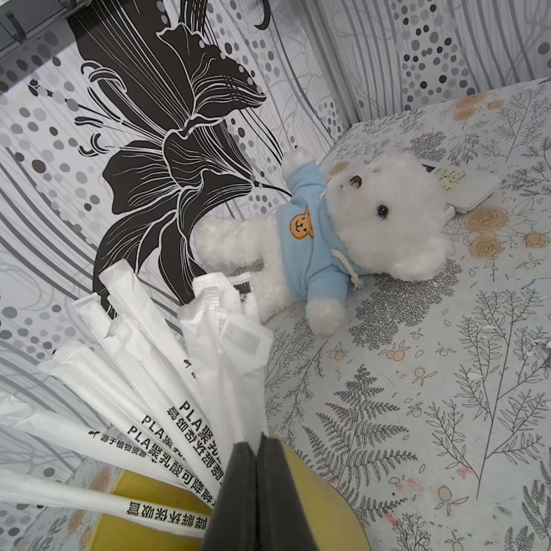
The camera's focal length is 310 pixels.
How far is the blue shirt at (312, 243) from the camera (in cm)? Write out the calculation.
True span ~ 16.1 cm
Edge pixels: (303, 164), (319, 298)
Apparent span = sqrt((319 - 303)**2 + (298 - 164)**2) = 135 px
Distance from the camera = focal length * true span / apparent span = 310 * 16.1 / 135 = 37.0 cm
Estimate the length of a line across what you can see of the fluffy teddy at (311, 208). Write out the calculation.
True span ~ 17.5 cm
Edge pixels: (284, 159), (356, 286)
Apparent span = sqrt((356 - 284)**2 + (286 - 159)**2) = 146 px
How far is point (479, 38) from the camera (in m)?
0.50
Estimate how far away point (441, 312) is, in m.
0.30
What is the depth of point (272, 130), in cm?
62.1
